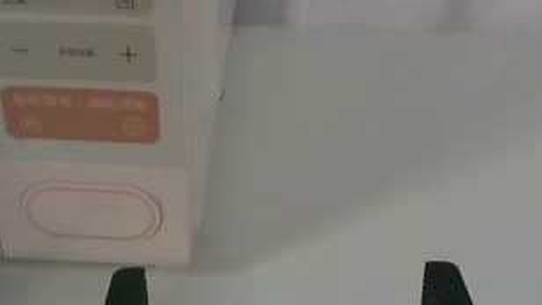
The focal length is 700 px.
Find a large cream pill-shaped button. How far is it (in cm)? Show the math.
Pixel: (71, 210)
Opposite edges: (21, 207), (160, 215)
Apparent size = sqrt((160 - 21)^2 + (215 - 207)^2) = 139 px
True size: about 5.7 cm
Distance from the camera = focal length * true size / apparent size = 700 * 5.7 / 139 = 28.7 cm
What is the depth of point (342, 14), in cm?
62.0
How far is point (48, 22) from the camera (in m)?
0.243
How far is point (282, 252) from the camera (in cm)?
32.5
